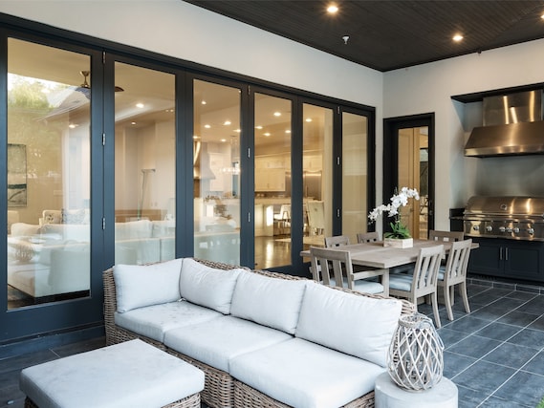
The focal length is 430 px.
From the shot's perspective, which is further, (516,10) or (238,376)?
(516,10)

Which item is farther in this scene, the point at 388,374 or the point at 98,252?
the point at 98,252

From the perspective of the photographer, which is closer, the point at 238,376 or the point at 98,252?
the point at 238,376

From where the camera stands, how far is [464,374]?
122 inches

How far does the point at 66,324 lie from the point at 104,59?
2460 mm

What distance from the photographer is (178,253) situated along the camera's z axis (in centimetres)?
472

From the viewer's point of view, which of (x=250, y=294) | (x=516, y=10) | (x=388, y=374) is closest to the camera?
(x=388, y=374)

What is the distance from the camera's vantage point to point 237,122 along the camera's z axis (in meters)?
5.37

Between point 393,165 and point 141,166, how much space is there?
4497mm

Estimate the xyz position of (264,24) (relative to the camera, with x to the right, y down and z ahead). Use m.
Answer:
(-0.09, -2.18, 5.27)

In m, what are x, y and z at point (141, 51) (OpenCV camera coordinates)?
(-1.28, -1.51, 4.27)

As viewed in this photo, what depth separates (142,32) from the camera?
4269mm

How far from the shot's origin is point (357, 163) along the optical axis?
281 inches

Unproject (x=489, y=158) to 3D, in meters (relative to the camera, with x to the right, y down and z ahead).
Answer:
(3.39, -0.71, 6.78)

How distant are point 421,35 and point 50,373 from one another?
5524mm

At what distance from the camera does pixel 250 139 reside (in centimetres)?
546

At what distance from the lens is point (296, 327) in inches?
104

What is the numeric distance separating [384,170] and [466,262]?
2940mm

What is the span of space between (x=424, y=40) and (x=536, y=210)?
269 cm

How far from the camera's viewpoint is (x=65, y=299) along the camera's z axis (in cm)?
389

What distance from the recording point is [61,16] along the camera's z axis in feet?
12.2

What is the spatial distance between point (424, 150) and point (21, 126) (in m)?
5.72

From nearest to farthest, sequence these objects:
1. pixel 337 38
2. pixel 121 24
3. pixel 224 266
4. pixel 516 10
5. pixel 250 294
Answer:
pixel 250 294 < pixel 224 266 < pixel 121 24 < pixel 516 10 < pixel 337 38
